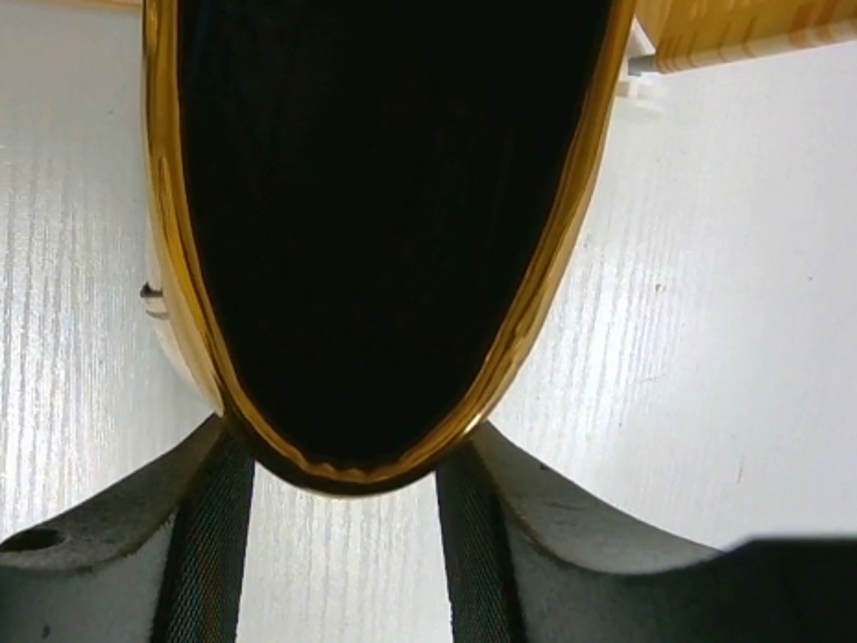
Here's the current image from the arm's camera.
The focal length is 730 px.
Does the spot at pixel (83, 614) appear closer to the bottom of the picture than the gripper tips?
Yes.

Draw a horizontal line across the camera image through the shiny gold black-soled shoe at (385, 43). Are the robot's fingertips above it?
No.

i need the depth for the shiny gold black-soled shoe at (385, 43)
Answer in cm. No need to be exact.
16

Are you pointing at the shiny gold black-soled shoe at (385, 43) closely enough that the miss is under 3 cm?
No.

